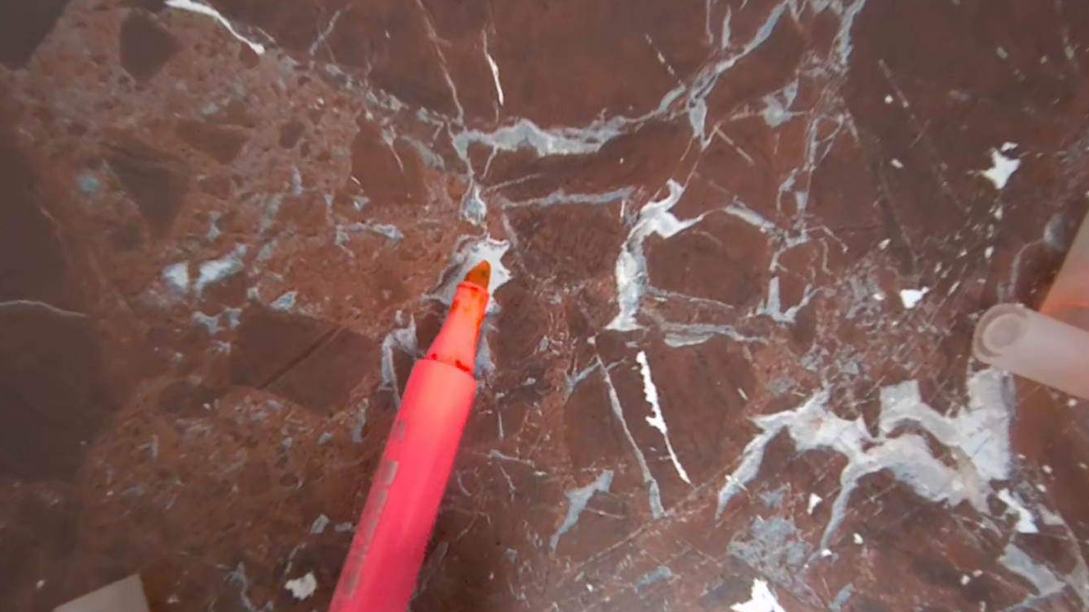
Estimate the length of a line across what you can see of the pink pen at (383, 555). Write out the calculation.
True size: about 1.5 cm
Opposite edges: (351, 545), (420, 567)
Size in pixels = sqrt((420 - 351)^2 + (567 - 545)^2) = 72 px
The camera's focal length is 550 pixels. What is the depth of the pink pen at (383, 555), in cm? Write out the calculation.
Depth = focal length * true size / size in pixels = 550 * 1.5 / 72 = 11.5 cm
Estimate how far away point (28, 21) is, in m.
0.137
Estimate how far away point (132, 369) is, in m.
0.126
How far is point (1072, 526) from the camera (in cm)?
14.5
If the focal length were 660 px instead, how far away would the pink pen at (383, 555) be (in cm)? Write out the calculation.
Depth = focal length * true size / size in pixels = 660 * 1.5 / 72 = 13.8 cm
